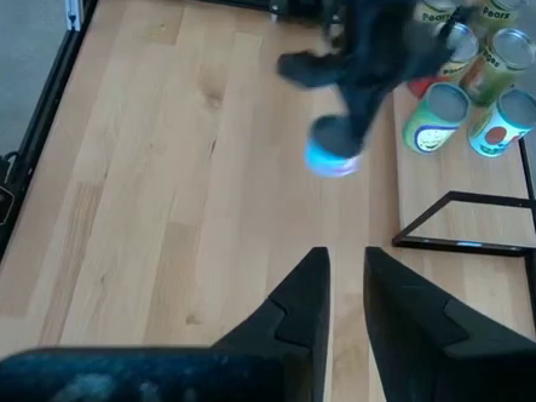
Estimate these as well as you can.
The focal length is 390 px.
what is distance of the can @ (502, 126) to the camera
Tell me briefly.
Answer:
Somewhere near 53.5 cm.
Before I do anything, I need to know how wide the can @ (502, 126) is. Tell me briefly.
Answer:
Roughly 5.7 cm.
